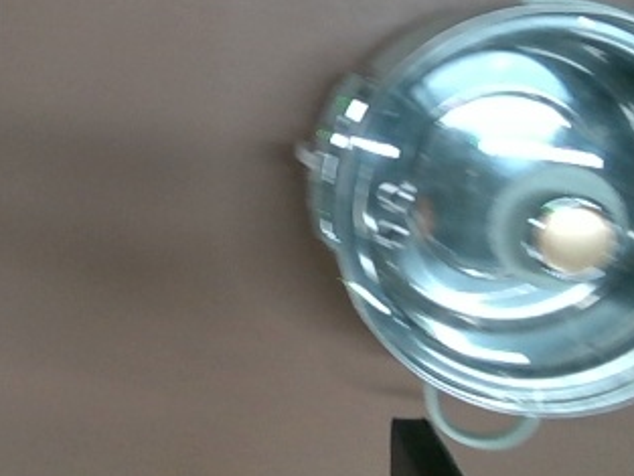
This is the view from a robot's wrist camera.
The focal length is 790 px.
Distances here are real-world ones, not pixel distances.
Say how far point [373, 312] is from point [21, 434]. 34.3 cm
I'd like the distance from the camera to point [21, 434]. 64.5 cm
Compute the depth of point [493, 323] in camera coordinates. 56.2 cm
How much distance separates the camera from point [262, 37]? 57.2 cm
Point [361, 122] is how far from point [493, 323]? 18.1 cm
